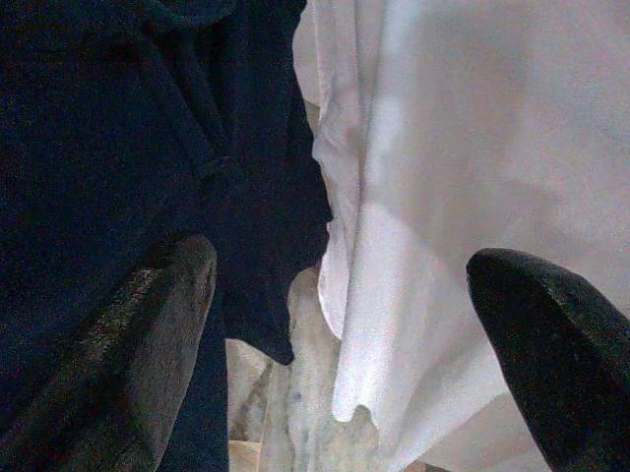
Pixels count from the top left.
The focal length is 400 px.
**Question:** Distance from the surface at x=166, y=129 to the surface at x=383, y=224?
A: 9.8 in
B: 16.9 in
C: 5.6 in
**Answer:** C

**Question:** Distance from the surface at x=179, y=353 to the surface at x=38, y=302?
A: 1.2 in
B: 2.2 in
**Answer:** B

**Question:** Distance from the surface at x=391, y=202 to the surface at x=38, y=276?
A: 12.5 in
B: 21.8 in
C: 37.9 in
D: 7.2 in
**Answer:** D

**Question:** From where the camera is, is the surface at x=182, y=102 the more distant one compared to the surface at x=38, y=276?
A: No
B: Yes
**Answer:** B

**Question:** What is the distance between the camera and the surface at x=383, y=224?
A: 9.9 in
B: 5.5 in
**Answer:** A

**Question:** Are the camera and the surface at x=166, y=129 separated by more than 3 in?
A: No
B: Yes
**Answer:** B

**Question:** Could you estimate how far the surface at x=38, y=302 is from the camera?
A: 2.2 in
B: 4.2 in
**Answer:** B

